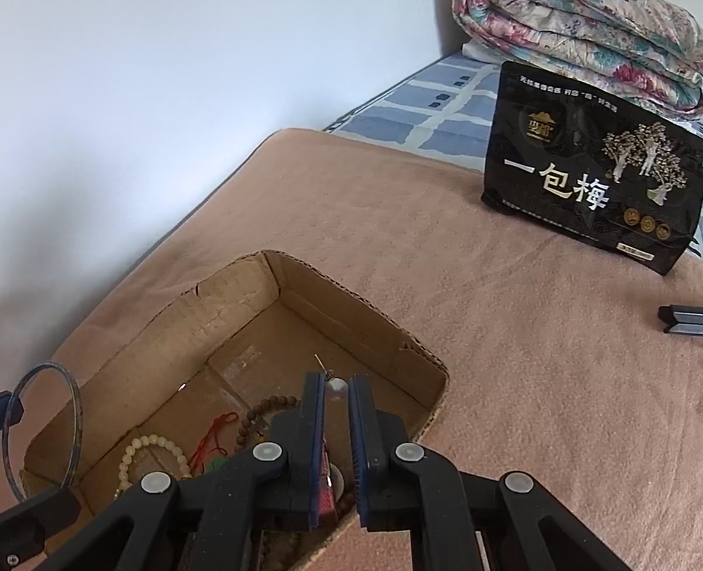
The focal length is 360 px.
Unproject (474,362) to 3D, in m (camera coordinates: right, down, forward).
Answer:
(0.092, 0.056, 0.250)

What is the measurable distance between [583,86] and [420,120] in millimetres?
332

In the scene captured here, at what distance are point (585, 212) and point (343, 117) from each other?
0.440 meters

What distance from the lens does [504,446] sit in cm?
20.7

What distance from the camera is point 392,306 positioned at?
28.9cm

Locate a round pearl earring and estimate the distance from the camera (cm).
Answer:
(337, 387), 12.7 cm

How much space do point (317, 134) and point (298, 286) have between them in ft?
0.944

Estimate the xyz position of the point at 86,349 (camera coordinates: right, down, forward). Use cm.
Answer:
(-26.0, 6.4, 27.9)

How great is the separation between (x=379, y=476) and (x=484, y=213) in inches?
12.90

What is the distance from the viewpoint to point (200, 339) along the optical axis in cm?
25.2

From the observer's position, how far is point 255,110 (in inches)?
16.98

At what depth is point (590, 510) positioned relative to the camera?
0.539 ft

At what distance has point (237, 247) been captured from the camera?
0.352 meters

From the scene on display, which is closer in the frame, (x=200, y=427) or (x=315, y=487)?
(x=315, y=487)

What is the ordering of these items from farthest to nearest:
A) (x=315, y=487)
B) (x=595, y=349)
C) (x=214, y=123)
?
(x=214, y=123) > (x=595, y=349) > (x=315, y=487)

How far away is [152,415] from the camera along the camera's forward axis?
236 mm

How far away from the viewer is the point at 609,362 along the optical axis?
0.232 metres

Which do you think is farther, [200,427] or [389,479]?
[200,427]
